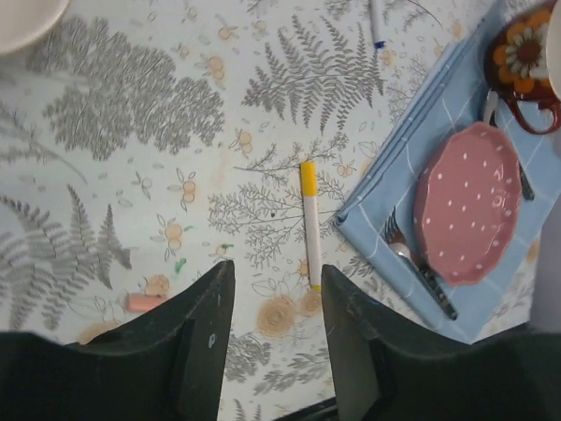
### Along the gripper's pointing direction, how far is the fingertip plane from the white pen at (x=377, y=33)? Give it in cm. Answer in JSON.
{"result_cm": 28}

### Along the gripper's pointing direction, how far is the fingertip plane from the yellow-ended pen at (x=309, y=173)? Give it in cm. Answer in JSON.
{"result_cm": 16}

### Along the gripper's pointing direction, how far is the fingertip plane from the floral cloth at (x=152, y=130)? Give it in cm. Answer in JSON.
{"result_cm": 14}

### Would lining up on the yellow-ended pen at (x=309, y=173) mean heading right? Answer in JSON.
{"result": true}

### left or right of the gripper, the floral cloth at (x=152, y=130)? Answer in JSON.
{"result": "left"}

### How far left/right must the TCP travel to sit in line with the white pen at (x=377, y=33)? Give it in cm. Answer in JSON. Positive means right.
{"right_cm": 9}

